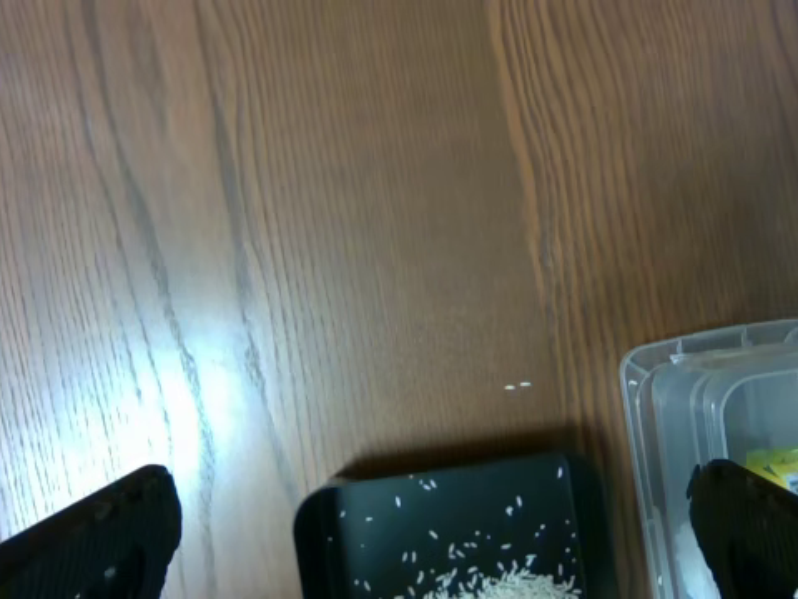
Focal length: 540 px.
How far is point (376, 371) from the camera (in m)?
0.361
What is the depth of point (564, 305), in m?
0.367
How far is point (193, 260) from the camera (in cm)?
35.6
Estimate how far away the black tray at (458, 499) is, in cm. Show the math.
Real span ≈ 20.8 cm
Edge pixels: (295, 527), (607, 524)
Apparent span = √((607 - 295)² + (527 - 524)²) = 312 px
Depth = focal length · real span / apparent span = 540 · 20.8 / 312 = 36.0 cm
